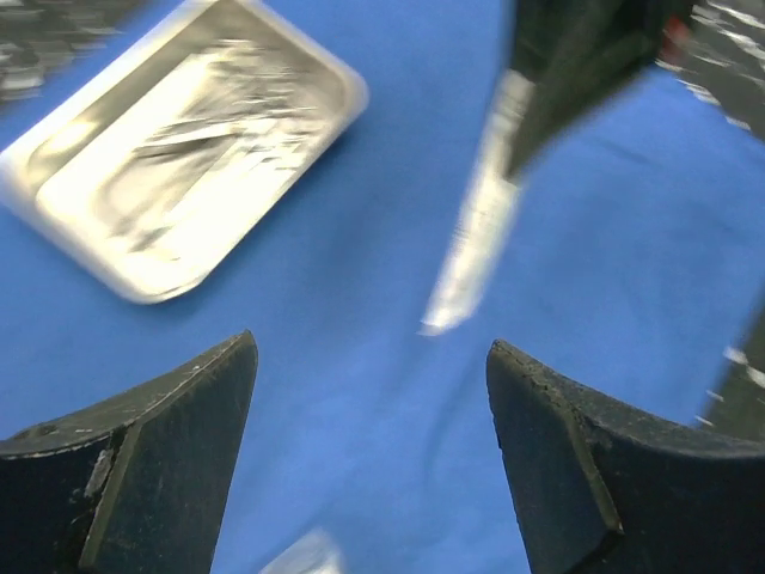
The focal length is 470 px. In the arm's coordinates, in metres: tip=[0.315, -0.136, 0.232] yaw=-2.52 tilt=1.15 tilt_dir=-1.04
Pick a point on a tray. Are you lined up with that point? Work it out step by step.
Tray: at (155, 168)
Where the gripper would land if it went straight down: (319, 391)
Offset right in the picture ≈ -0.139 m
Offset up in the picture ≈ 0.176 m
Picture right, in the arm's axes = (cos(yaw), sin(yaw)) = (cos(-2.52), sin(-2.52)) = (-0.813, -0.582)
Picture up, in the arm's axes = (-sin(yaw), cos(yaw)) = (0.582, -0.813)
Move = offset right * picture right + offset up * picture up = -0.139 * (-0.813, -0.582) + 0.176 * (0.582, -0.813) = (0.215, -0.062) m
Target = tip + move = (0.315, -0.136) + (0.215, -0.062) = (0.530, -0.198) m
Distance to move = sqrt(0.215^2 + (-0.062)^2) = 0.224 m
Lined up (within 0.02 m)? 0.224 >= 0.02, so no
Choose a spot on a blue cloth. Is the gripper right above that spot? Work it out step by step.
Blue cloth: at (628, 280)
Where the gripper would land if it went straight down: (319, 391)
Offset right in the picture ≈ 0.269 m
Offset up in the picture ≈ 0.100 m
Picture right, in the arm's axes = (cos(yaw), sin(yaw)) = (cos(-2.52), sin(-2.52)) = (-0.813, -0.582)
Picture up, in the arm's axes = (-sin(yaw), cos(yaw)) = (0.582, -0.813)
Move = offset right * picture right + offset up * picture up = 0.269 * (-0.813, -0.582) + 0.100 * (0.582, -0.813) = (-0.160, -0.238) m
Target = tip + move = (0.315, -0.136) + (-0.160, -0.238) = (0.155, -0.374) m
Distance to move = sqrt((-0.160)^2 + (-0.238)^2) = 0.287 m
Lined up (within 0.02 m)? 0.287 >= 0.02, so no
